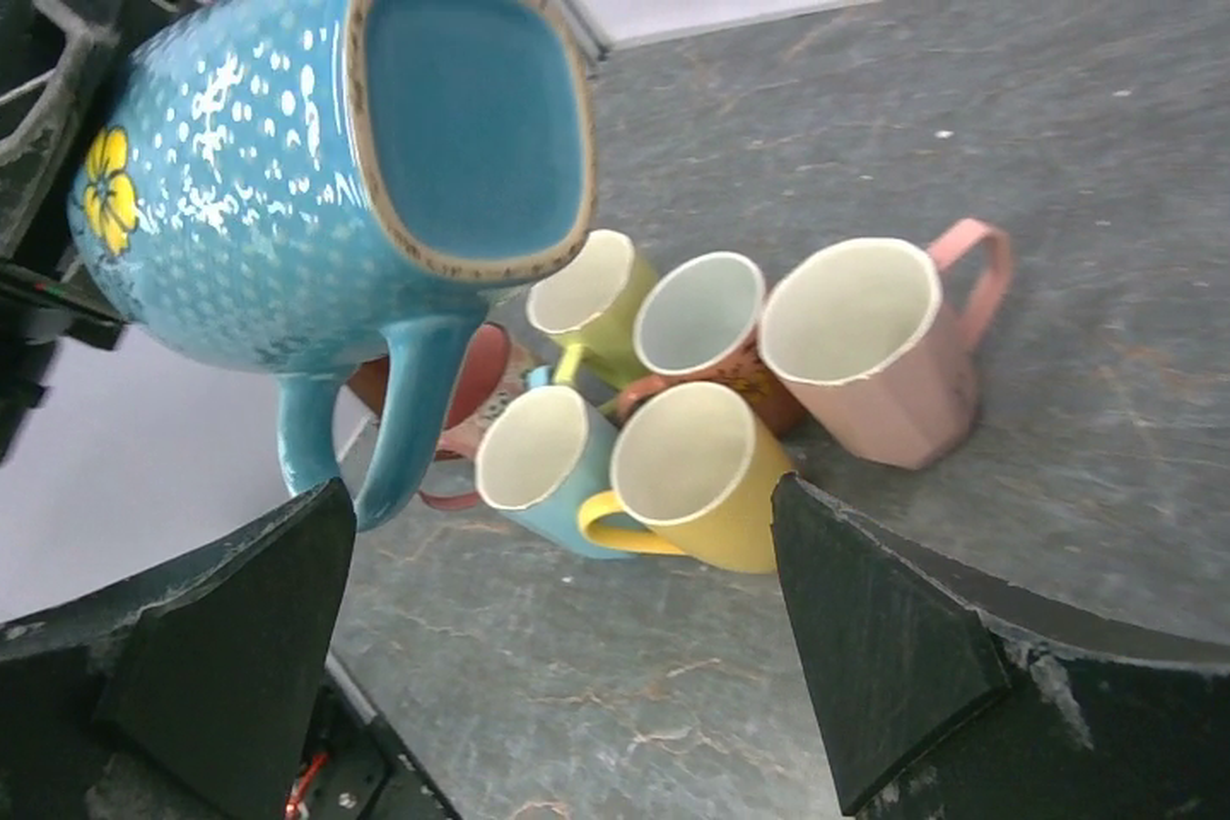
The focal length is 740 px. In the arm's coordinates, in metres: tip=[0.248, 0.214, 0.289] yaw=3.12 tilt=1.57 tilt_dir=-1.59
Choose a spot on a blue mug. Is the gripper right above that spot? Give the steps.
Blue mug: pixel (333, 187)
Spot straight below the gripper: (935, 768)
Gap right in the picture ≈ 0.009 m, ignoring height (the point only appears left of the landing spot because of the viewpoint)
Gap up in the picture ≈ 0.016 m
Picture right, in the arm's axes = (cos(yaw), sin(yaw)) = (cos(3.12), sin(3.12)) = (-1.000, 0.022)
Picture up, in the arm's axes = (-sin(yaw), cos(yaw)) = (-0.022, -1.000)
Move = gap right × picture right + gap up × picture up = 0.009 × (-1.000, 0.022) + 0.016 × (-0.022, -1.000) = (-0.009, -0.016) m
New position = tip + move = (0.248, 0.214) + (-0.009, -0.016) = (0.239, 0.198) m
Length of the move = √((-0.009)² + (-0.016)²) = 0.018 m
Lined up (within 0.02 m)? 0.018 < 0.02, so yes
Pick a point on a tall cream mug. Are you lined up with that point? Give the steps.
Tall cream mug: pixel (866, 340)
Spot straight below the gripper: (935, 768)
Gap right in the picture ≈ 0.040 m, ignoring height (the point only appears left of the landing spot because of the viewpoint)
Gap up in the picture ≈ 0.184 m
Picture right, in the arm's axes = (cos(yaw), sin(yaw)) = (cos(3.12), sin(3.12)) = (-1.000, 0.022)
Picture up, in the arm's axes = (-sin(yaw), cos(yaw)) = (-0.022, -1.000)
Move = gap right × picture right + gap up × picture up = 0.040 × (-1.000, 0.022) + 0.184 × (-0.022, -1.000) = (-0.044, -0.183) m
New position = tip + move = (0.248, 0.214) + (-0.044, -0.183) = (0.204, 0.031) m
Length of the move = √((-0.044)² + (-0.183)²) = 0.188 m
Lined up (within 0.02 m)? 0.188 ≥ 0.02, so no
